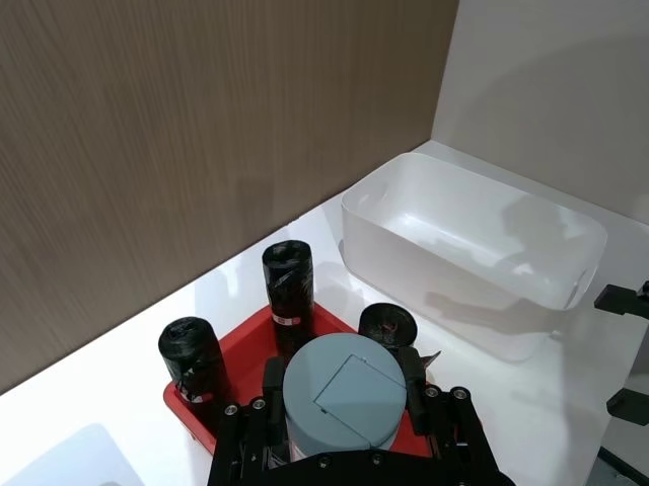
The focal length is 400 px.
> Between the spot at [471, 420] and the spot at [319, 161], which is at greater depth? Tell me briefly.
Probably the spot at [319, 161].
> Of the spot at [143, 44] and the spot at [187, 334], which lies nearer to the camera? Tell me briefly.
The spot at [187, 334] is nearer the lens.
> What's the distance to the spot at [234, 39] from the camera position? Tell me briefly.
44.2 cm from the camera.
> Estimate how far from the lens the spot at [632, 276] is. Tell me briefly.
It's 59.6 cm away.
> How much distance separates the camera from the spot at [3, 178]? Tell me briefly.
Looks like 34.7 cm.
